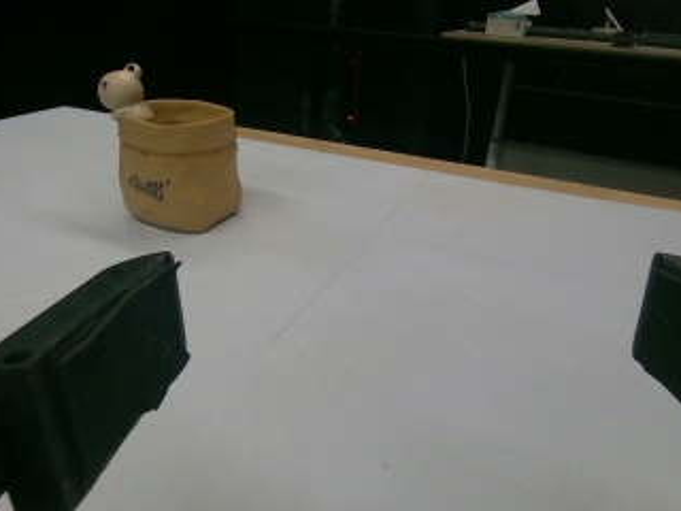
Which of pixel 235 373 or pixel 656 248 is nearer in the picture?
pixel 235 373

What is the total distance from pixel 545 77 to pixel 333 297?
1599 millimetres

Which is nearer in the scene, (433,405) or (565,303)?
(433,405)

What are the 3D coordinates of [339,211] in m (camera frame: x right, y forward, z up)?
(0.000, 0.369, 0.035)

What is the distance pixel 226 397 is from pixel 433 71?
5.279 feet

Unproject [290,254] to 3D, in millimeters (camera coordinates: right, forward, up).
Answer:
(-32, 310, 1)

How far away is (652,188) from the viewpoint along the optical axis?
1.505 metres

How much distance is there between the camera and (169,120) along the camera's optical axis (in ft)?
1.141

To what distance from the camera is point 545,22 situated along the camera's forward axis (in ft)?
4.888

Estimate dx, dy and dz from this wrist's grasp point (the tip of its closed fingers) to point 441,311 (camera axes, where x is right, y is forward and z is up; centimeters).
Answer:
(4.1, 14.3, -2.5)

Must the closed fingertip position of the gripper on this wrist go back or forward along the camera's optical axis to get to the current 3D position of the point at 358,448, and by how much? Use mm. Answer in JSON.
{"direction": "forward", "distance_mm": 68}

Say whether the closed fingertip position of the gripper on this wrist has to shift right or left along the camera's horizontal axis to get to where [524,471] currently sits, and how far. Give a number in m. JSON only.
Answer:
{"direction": "right", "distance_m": 0.053}

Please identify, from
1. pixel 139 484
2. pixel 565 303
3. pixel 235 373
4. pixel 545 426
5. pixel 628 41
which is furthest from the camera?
pixel 628 41

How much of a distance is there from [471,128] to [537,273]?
1.519m

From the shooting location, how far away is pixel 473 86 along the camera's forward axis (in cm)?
162.4

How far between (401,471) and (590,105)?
169.7 centimetres

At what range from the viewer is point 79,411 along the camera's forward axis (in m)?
0.064

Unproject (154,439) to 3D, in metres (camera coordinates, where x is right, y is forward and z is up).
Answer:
(-0.072, 0.183, -0.071)

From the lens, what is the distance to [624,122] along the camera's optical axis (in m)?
1.496

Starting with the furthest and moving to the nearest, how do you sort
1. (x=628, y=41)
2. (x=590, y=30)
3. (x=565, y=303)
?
(x=590, y=30), (x=628, y=41), (x=565, y=303)

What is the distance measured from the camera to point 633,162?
4.986 ft

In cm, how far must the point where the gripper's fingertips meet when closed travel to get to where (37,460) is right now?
7.7

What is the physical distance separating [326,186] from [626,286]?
25.1 cm

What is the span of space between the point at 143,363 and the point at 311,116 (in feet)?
6.566

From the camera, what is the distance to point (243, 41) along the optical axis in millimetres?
1404

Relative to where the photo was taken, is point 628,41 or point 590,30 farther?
point 590,30

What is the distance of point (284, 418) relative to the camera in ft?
0.628
